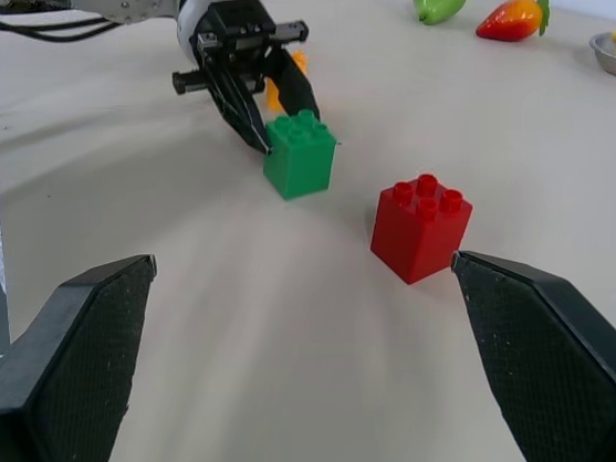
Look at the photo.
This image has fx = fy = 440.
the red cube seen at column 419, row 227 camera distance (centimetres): 19.9
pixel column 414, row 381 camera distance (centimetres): 17.5
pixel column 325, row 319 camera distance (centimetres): 19.8
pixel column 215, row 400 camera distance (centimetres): 16.6
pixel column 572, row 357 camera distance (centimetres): 6.6
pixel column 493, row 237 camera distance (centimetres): 24.6
